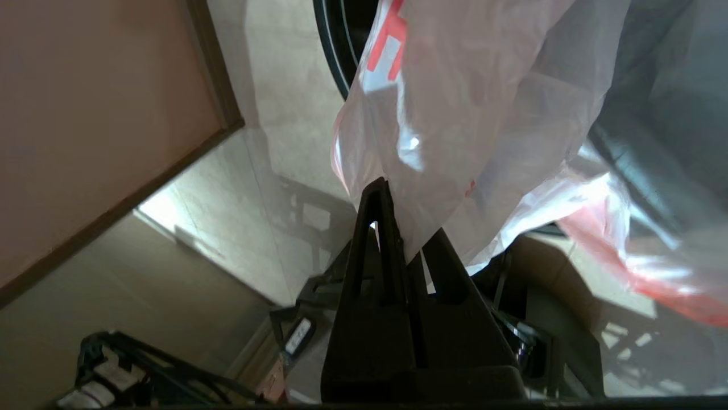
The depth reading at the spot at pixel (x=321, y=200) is 0.74 m.
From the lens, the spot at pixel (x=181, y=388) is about 0.41 m away.
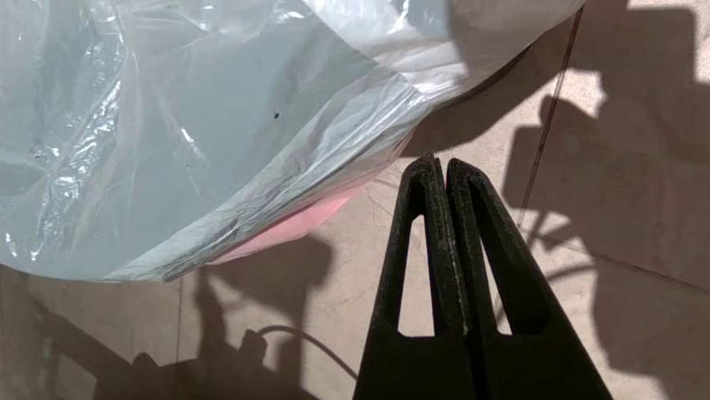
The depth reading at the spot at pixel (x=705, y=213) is 0.30 m.
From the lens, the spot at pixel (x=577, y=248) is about 0.34 m away.
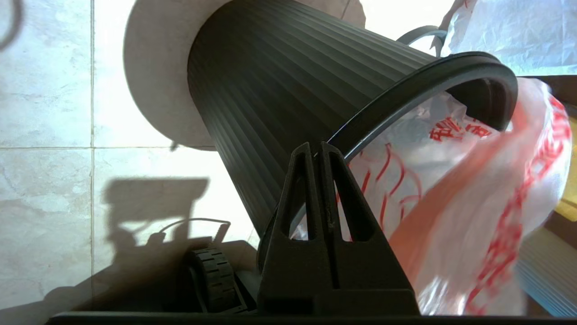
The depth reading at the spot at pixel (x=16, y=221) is 0.37 m.
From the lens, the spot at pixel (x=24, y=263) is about 0.41 m away.
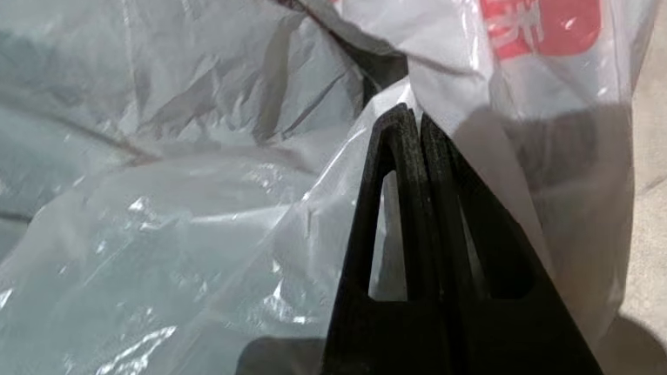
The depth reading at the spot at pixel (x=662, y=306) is 0.33 m.
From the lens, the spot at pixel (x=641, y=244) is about 0.33 m away.
